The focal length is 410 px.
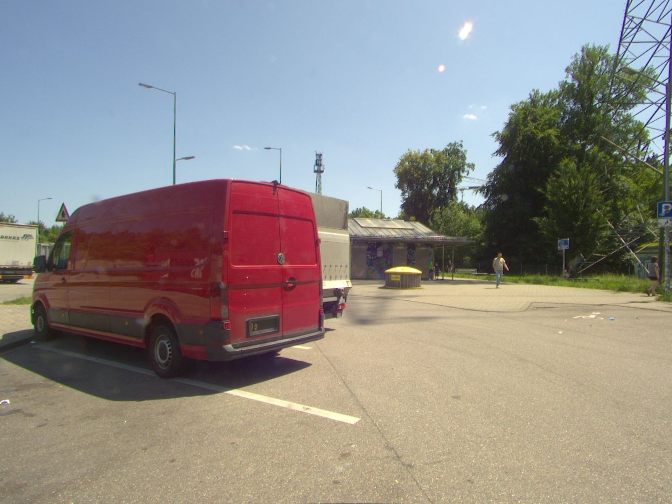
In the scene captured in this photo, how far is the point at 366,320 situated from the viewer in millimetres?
10872

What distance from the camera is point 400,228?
101 ft

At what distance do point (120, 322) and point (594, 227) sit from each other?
32.8m

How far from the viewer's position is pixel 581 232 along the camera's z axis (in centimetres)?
3062

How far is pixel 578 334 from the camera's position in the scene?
8.40 metres

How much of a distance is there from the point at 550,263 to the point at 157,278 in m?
51.1

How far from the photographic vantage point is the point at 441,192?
6224 cm

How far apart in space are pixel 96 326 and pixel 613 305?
15318 millimetres

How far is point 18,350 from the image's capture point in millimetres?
7268

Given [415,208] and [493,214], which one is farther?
[415,208]

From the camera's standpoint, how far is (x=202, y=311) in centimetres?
503

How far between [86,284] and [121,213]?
1422 millimetres

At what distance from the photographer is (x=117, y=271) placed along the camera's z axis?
250 inches

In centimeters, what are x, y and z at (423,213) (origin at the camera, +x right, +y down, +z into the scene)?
(1369, -588, 6432)

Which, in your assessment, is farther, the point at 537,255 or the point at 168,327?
the point at 537,255

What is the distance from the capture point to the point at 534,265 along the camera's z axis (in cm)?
4855

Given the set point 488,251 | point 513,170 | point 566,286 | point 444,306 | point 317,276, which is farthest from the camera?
point 488,251

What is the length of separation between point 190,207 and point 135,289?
1.56 m

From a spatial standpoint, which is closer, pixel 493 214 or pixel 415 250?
pixel 415 250

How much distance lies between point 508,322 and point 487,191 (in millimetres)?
45262

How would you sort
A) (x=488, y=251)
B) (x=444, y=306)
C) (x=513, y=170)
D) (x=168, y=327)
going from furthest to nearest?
(x=488, y=251) > (x=513, y=170) > (x=444, y=306) > (x=168, y=327)

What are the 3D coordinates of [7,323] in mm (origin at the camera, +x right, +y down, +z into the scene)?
(-7450, 1567, 9590)

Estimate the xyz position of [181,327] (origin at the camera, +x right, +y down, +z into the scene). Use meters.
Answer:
(-1.93, 0.91, 5.23)
